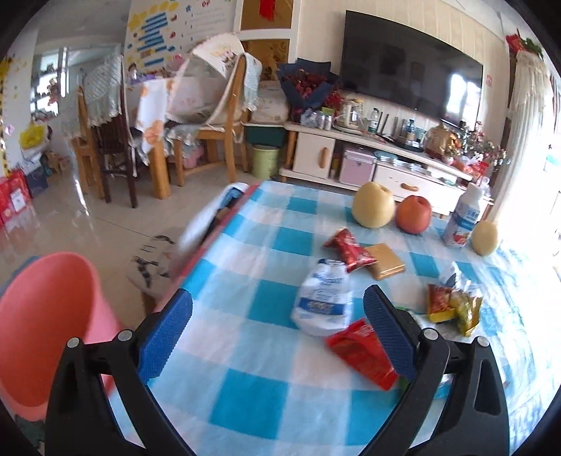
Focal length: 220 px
* **pixel x=312, y=130 minus pixel x=224, y=385 depth:** 110.6 centimeters
* **range to pixel x=284, y=348:** 17.8 centimeters
* **pixel x=412, y=267 z-depth:** 28.1 centimeters
* **pixel x=251, y=72 camera range:** 103.7 centimeters
